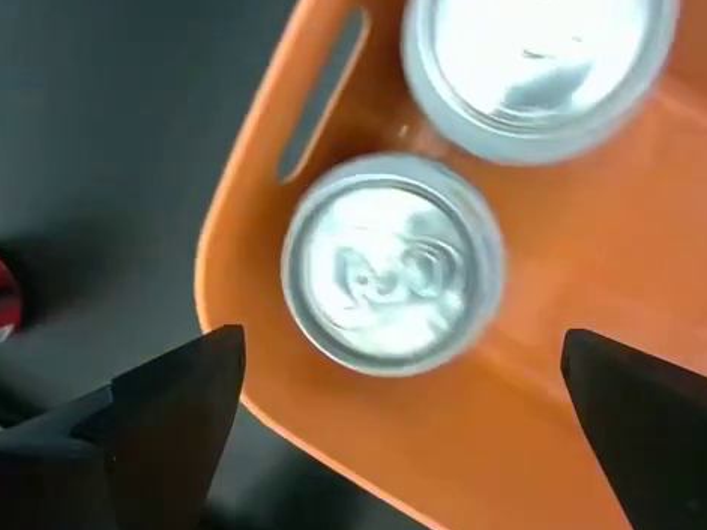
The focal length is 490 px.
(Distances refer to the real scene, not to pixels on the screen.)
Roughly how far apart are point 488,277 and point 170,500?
4.95 inches

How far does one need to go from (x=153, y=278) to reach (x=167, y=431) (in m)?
0.22

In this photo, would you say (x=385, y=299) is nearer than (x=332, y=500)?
Yes

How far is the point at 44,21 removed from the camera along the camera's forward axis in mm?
266

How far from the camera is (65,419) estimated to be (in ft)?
0.21

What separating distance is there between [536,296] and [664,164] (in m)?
0.08

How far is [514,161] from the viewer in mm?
178

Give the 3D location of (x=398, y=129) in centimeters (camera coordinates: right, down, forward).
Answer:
(2.1, -6.4, 23.0)

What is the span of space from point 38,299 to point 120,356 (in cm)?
6.1

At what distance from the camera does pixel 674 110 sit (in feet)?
0.69

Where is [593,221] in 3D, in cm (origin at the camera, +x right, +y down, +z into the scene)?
(11.3, -2.0, 22.6)

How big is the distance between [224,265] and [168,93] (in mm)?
147

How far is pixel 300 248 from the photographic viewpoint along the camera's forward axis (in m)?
0.18

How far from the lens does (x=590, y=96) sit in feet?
0.54

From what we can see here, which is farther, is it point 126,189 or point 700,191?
point 126,189

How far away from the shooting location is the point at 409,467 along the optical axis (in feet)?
0.51

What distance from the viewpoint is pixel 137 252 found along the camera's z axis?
0.909 feet

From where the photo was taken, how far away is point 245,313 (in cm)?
16.8

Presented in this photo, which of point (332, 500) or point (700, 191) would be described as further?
point (332, 500)

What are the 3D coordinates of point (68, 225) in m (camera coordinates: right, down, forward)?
(-0.166, -0.023, 0.283)

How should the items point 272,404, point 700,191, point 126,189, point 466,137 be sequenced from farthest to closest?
point 126,189 → point 700,191 → point 466,137 → point 272,404

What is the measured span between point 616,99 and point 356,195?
9.4cm

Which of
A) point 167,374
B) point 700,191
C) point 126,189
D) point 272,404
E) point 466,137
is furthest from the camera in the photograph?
point 126,189
